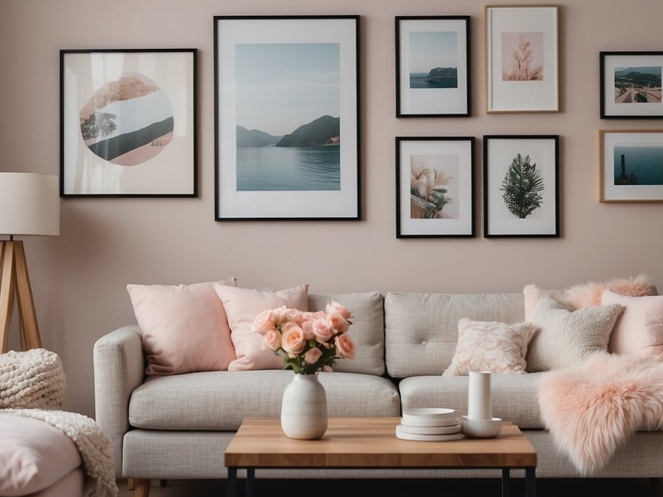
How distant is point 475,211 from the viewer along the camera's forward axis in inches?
165

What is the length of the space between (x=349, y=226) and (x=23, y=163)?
1661 mm

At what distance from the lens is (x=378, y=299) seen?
392 centimetres

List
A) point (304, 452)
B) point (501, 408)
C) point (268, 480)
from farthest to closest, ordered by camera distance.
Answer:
point (268, 480) > point (501, 408) > point (304, 452)

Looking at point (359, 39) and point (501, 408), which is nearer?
point (501, 408)

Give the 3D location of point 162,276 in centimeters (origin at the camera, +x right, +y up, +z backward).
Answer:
(-84, -14, -422)

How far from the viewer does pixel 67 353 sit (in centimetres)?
421

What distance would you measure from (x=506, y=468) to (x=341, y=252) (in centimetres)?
188

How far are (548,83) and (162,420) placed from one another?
8.06 ft

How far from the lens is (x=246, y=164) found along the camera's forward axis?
4213mm

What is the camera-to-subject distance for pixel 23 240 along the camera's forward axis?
4246 mm

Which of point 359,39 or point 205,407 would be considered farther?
point 359,39

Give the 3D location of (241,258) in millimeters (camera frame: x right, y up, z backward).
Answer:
(-452, -51, -4219)

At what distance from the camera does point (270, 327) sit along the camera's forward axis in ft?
8.41

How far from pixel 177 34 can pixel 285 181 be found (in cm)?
90

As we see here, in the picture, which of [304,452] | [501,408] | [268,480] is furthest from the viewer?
[268,480]

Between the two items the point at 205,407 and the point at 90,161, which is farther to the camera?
the point at 90,161

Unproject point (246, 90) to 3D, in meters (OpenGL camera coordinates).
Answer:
(-0.42, 0.78, -4.22)

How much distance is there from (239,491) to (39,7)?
256cm

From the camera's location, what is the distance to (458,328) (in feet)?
12.4

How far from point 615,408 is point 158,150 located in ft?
8.12

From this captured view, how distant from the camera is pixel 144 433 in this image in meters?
3.22

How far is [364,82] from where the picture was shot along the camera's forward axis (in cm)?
423
